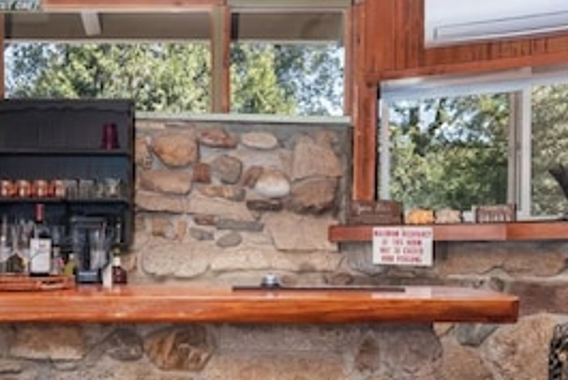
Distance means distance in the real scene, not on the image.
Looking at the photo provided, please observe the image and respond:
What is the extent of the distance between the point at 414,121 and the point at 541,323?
1.11 metres

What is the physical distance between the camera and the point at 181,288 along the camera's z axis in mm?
1872

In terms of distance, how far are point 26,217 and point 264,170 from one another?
1.19 meters

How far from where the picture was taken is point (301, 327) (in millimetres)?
1774

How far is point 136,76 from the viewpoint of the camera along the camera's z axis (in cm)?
309

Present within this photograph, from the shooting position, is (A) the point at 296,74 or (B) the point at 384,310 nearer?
(B) the point at 384,310

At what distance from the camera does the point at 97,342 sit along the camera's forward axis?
5.51 feet

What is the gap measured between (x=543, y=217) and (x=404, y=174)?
65cm

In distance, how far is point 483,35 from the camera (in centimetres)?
298

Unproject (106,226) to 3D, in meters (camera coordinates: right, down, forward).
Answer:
(-0.85, 0.17, 2.73)

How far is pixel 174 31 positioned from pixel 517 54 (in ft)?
5.33

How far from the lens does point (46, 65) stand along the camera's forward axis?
3.04 m

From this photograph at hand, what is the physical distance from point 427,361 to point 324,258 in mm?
1225

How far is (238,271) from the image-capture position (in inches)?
116

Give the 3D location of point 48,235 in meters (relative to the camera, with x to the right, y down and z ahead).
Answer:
(-1.14, 0.22, 2.74)

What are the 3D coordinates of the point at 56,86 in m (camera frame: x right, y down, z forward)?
(-1.19, -0.53, 3.03)

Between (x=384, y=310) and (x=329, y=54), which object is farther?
(x=329, y=54)

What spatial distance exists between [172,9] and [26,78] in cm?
83

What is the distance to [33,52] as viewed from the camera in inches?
120

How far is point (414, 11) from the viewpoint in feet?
10.2
